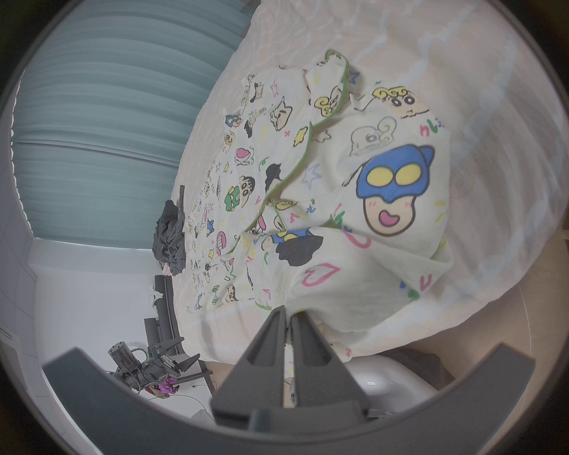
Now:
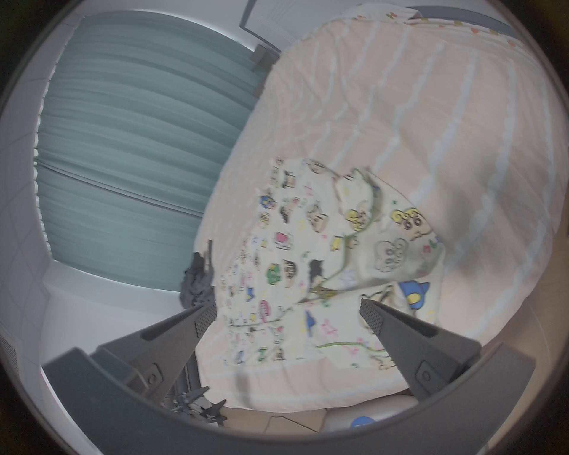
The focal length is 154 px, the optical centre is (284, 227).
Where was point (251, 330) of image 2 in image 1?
[206, 267]
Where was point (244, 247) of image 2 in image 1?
[208, 179]
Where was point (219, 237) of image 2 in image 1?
[190, 180]
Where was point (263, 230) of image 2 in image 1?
[226, 153]
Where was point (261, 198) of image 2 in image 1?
[227, 117]
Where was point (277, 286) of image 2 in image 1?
[234, 212]
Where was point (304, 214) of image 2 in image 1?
[268, 118]
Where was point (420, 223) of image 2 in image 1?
[412, 101]
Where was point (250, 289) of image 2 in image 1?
[210, 222]
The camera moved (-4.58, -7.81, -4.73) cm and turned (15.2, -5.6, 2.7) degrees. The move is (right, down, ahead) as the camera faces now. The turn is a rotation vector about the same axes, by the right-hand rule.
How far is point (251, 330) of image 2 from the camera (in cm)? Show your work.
Same point in image 1: (206, 267)
Lens distortion: too large to triangulate
Depth ≈ 31.4 cm
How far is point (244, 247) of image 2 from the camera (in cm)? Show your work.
Same point in image 1: (208, 179)
Lens distortion: too large to triangulate
Depth ≈ 46.7 cm
